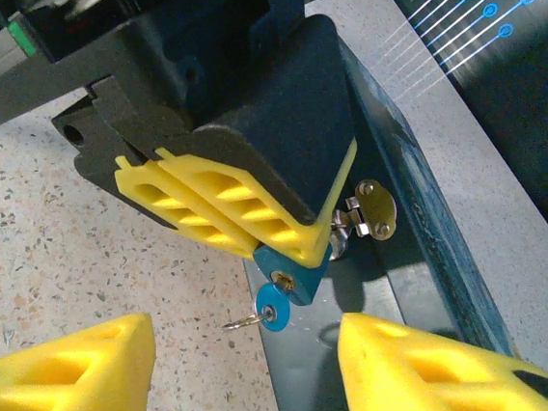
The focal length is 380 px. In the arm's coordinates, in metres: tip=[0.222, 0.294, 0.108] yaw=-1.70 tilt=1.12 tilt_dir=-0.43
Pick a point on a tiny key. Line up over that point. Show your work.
Tiny key: pixel (270, 310)
Spot straight below the gripper: (128, 376)
Error right in the picture ~ 0.015 m
Error up in the picture ~ 0.010 m
Picture right, in the arm's axes = (cos(yaw), sin(yaw)) = (cos(-1.70), sin(-1.70)) = (-0.129, -0.992)
Picture up, in the arm's axes = (-sin(yaw), cos(yaw)) = (0.992, -0.129)
Move = error right * picture right + error up * picture up = 0.015 * (-0.129, -0.992) + 0.010 * (0.992, -0.129) = (0.008, -0.016) m
Target = tip + move = (0.222, 0.294) + (0.008, -0.016) = (0.230, 0.278) m
Distance to move = sqrt(0.008**2 + (-0.016)**2) = 0.018 m
Lined up before moving (within 0.02 m)? 0.018 < 0.02, so yes
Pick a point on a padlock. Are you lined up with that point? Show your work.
Padlock: pixel (295, 273)
Spot straight below the gripper: (128, 376)
Error right in the picture ~ 0.019 m
Error up in the picture ~ 0.021 m
Picture right, in the arm's axes = (cos(yaw), sin(yaw)) = (cos(-1.70), sin(-1.70)) = (-0.129, -0.992)
Picture up, in the arm's axes = (-sin(yaw), cos(yaw)) = (0.992, -0.129)
Move = error right * picture right + error up * picture up = 0.019 * (-0.129, -0.992) + 0.021 * (0.992, -0.129) = (0.018, -0.022) m
Target = tip + move = (0.222, 0.294) + (0.018, -0.022) = (0.240, 0.272) m
Distance to move = sqrt(0.018**2 + (-0.022)**2) = 0.028 m
Lined up (within 0.02 m)? 0.028 >= 0.02, so no
